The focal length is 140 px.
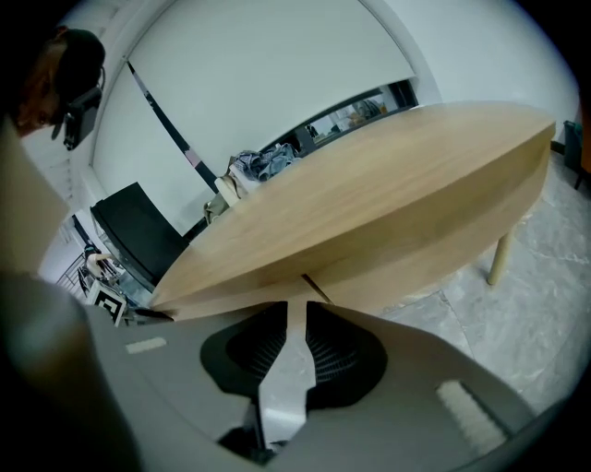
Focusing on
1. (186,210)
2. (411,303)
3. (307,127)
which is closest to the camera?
(411,303)

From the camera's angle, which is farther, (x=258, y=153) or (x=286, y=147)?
(x=286, y=147)

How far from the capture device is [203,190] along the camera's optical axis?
1041 millimetres

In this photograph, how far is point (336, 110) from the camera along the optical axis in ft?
2.327

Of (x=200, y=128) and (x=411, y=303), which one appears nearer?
(x=411, y=303)

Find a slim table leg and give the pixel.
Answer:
(500, 260)

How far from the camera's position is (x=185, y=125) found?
2.446 feet

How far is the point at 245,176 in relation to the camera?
703 millimetres

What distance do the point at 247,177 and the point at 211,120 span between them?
0.624 meters

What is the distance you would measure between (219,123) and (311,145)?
0.689 meters

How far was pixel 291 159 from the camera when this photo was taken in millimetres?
768

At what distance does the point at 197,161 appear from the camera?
3.064 feet

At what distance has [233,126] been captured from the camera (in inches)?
31.01

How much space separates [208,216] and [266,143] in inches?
27.07

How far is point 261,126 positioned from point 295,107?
10.23 inches

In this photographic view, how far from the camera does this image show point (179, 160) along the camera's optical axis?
0.873 metres

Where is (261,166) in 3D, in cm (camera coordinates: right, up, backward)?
(-21.2, 39.2, -76.7)

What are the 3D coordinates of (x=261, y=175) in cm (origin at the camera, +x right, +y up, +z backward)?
(-20.7, 32.8, -75.9)
